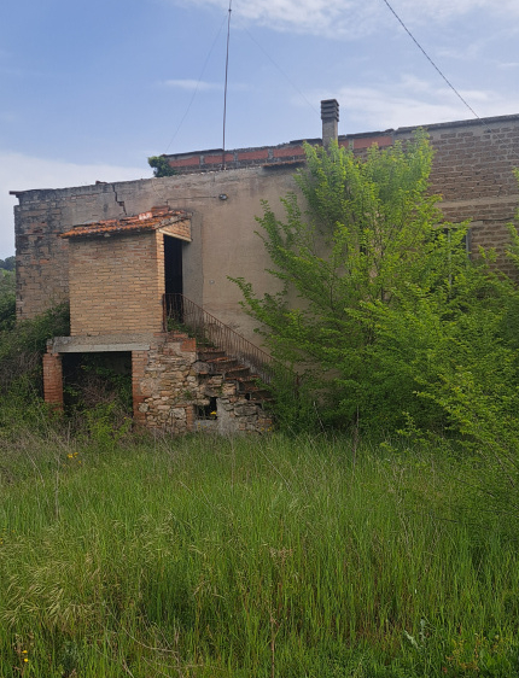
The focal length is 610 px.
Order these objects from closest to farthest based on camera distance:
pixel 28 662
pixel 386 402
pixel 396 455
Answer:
pixel 28 662, pixel 396 455, pixel 386 402

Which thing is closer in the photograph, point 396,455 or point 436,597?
point 436,597

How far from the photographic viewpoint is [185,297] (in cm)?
1431

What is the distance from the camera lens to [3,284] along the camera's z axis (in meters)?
20.6

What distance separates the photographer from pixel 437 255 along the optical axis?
420 inches

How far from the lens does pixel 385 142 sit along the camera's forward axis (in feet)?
59.8

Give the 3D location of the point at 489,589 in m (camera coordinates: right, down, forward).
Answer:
(1.61, 1.75, 4.35)

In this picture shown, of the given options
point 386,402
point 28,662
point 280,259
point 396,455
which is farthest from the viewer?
point 280,259

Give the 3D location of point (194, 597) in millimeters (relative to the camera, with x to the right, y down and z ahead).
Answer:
(-449, 1803, 4379)

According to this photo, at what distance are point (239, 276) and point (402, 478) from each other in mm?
8217

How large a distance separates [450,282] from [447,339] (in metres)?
2.80

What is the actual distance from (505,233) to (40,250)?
11168 millimetres

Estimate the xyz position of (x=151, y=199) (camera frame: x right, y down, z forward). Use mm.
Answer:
(-2587, -3354, 14688)

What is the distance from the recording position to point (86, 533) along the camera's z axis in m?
5.34

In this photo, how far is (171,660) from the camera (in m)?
3.93

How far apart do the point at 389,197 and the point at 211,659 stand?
31.4 ft

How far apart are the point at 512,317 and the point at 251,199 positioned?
21.1ft

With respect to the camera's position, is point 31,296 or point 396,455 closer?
point 396,455

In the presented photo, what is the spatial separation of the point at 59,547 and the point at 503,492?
367 cm

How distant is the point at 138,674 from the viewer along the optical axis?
149 inches

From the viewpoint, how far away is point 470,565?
4572 mm

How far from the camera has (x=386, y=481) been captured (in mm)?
6329
